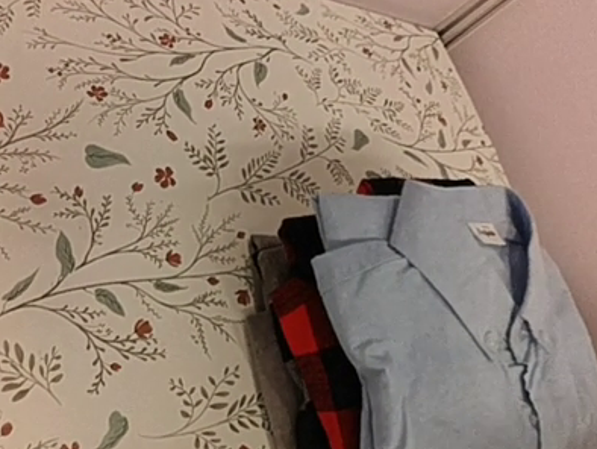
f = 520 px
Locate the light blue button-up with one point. x=468, y=357
